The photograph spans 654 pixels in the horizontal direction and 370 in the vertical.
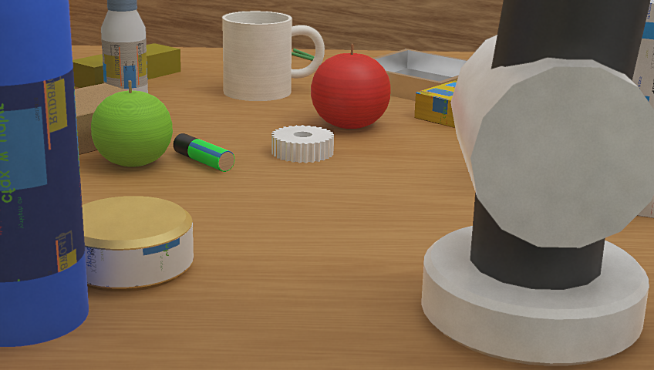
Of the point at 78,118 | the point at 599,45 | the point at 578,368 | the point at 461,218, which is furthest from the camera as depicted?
the point at 78,118

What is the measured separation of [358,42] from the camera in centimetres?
409.6

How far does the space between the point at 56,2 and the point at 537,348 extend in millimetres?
317

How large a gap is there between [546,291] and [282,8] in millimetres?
3786

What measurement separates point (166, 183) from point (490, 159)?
0.364 meters

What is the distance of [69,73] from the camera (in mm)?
542

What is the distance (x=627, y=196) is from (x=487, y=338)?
10.9cm

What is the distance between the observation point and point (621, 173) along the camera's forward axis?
20.58 inches

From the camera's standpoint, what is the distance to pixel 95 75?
1.069 meters

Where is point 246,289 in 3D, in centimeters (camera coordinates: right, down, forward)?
(-5.1, 6.6, 63.5)

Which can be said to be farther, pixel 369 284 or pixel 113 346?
pixel 369 284

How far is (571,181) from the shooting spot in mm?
525

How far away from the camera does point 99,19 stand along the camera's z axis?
4835 mm

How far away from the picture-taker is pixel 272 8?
427.5 centimetres

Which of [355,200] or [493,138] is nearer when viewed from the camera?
[493,138]

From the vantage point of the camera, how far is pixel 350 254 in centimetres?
68.9

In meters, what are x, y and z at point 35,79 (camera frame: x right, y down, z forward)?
(-0.151, -0.054, 0.518)
